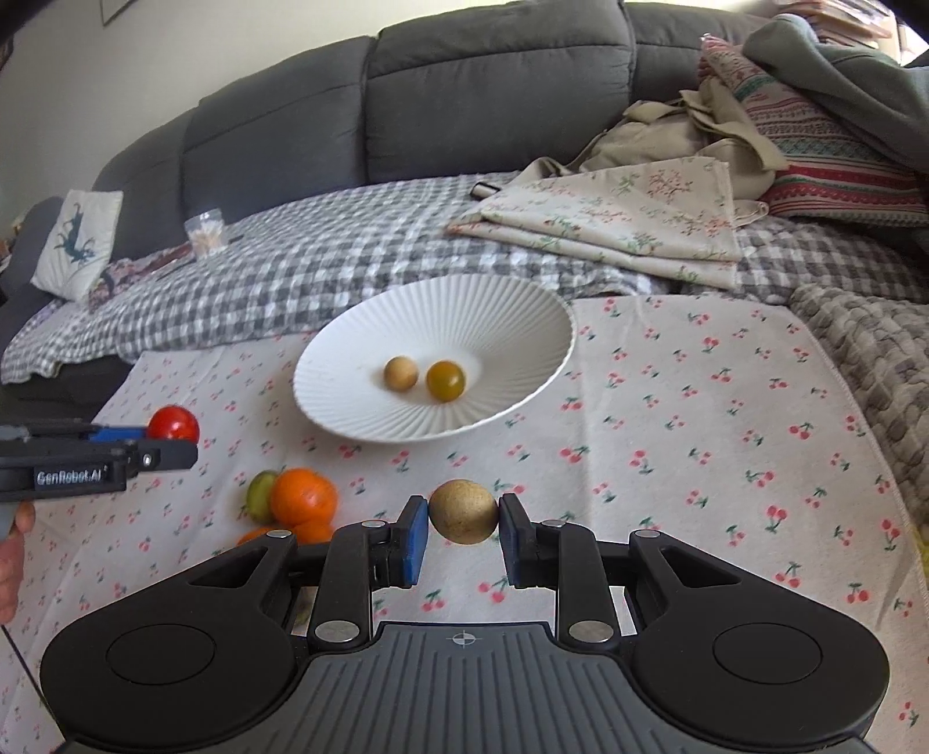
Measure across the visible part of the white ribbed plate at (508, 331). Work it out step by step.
Real span ~ 21.0 cm
Edges: (295, 398), (572, 317)
Span in the image = sqrt((572 - 295)**2 + (398 - 317)**2) = 289 px
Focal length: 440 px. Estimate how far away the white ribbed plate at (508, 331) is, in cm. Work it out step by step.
Distance from the camera = focal length * real span / span in the image = 440 * 21.0 / 289 = 32.0 cm
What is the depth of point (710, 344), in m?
0.31
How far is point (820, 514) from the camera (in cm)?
17.7
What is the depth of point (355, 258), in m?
0.46
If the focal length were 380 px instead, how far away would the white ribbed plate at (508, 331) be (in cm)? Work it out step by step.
Distance from the camera = focal length * real span / span in the image = 380 * 21.0 / 289 = 27.6 cm
